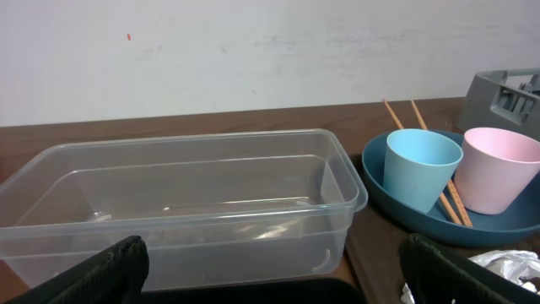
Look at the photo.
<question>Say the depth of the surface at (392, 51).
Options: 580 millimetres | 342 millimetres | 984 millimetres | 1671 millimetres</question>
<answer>580 millimetres</answer>
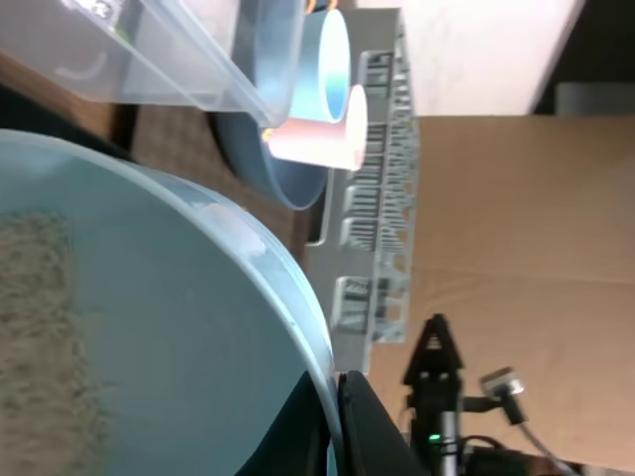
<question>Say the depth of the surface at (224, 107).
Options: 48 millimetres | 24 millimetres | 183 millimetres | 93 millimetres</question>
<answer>183 millimetres</answer>
